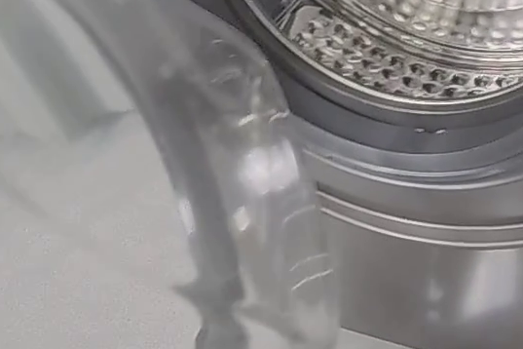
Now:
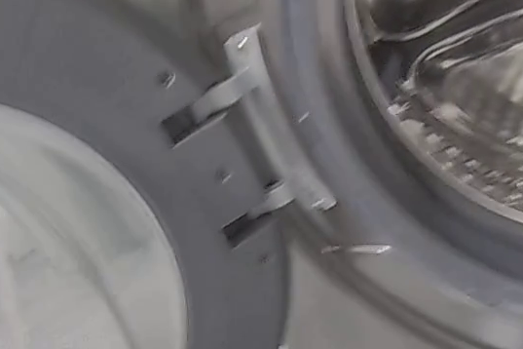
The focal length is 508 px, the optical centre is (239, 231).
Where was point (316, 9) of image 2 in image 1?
out of view
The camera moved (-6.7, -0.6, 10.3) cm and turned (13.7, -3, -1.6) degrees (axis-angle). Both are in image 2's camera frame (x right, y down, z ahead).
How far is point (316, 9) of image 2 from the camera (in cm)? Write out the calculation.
Same point in image 1: out of view, so can't triangulate
Depth by eye: about 25.4 cm
